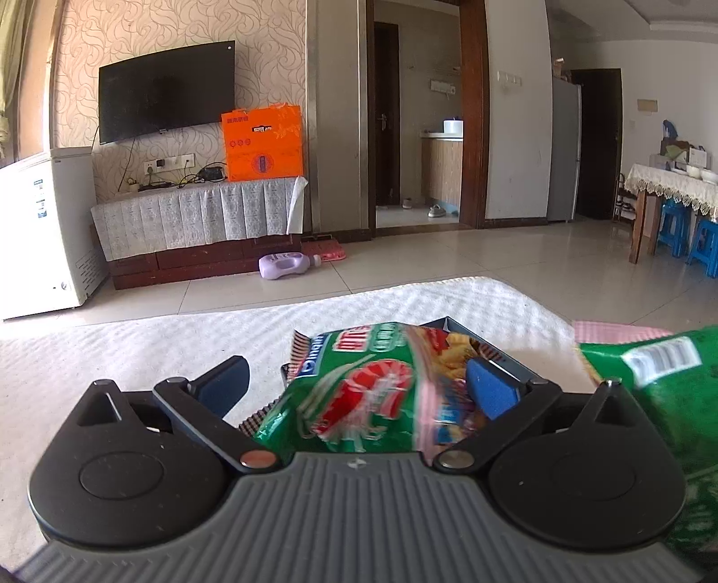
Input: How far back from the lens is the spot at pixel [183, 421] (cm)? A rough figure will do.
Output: Depth: 7 cm.
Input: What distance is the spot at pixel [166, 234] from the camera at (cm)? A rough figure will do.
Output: 157 cm, roughly.
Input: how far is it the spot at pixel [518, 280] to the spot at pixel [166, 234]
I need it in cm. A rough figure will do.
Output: ~193 cm
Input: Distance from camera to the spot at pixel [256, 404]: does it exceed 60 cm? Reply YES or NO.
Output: NO
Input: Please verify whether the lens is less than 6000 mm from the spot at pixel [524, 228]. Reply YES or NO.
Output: YES
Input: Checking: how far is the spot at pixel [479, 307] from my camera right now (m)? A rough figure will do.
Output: About 0.42 m from the camera.
